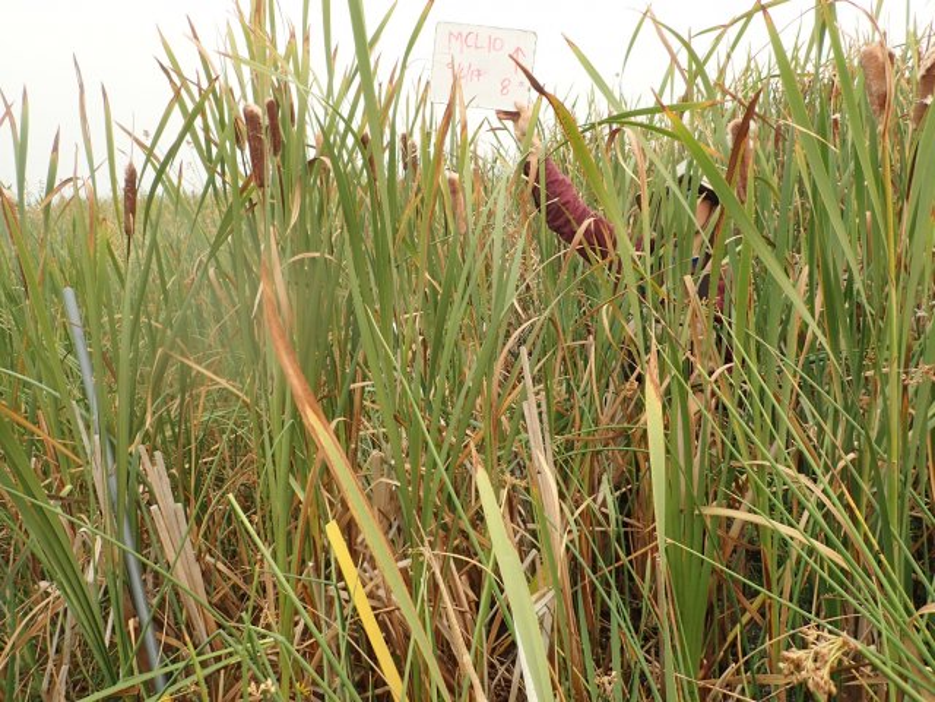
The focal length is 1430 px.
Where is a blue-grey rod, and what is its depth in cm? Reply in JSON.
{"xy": [113, 490], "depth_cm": 333.3}
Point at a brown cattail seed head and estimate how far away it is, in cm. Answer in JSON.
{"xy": [256, 144], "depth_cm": 297.7}
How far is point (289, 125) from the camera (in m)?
3.215
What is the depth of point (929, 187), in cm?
279.3
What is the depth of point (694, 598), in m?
3.024
